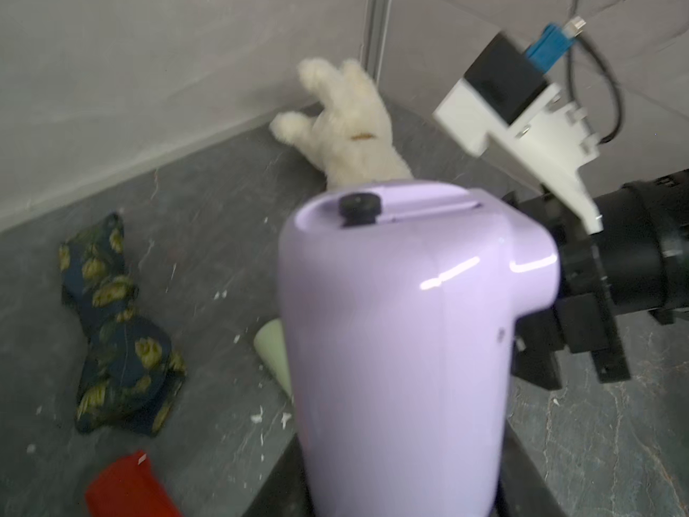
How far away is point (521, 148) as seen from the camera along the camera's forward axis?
0.138 m

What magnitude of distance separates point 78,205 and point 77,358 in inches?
7.52

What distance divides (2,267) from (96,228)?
0.303 feet

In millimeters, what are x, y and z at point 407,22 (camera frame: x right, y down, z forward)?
(124, -432, 647)

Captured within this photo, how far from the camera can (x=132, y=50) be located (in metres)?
0.447

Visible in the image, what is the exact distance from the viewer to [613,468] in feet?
1.102

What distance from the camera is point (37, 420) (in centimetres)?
34.3

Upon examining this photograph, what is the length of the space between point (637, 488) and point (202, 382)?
1.408 ft

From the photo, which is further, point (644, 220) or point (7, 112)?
point (7, 112)

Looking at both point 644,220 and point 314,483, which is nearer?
point 314,483

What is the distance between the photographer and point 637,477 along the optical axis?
0.333 m

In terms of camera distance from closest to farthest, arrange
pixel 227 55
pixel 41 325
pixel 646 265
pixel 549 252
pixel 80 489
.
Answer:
pixel 549 252
pixel 646 265
pixel 80 489
pixel 41 325
pixel 227 55

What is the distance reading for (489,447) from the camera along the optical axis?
65 mm

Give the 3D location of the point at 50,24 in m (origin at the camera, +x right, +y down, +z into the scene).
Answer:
(-0.288, -0.220, 0.388)

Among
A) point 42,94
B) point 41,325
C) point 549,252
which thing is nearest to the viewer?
point 549,252

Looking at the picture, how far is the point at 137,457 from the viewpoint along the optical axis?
30.6 cm

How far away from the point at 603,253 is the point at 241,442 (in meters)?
0.316

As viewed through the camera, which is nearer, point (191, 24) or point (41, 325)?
point (41, 325)

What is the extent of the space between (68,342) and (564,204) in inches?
16.81

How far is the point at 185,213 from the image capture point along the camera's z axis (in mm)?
481

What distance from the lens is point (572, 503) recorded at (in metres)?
0.319

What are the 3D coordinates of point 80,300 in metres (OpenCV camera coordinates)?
(-0.230, 0.032, 0.369)

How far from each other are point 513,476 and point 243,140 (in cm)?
57.8
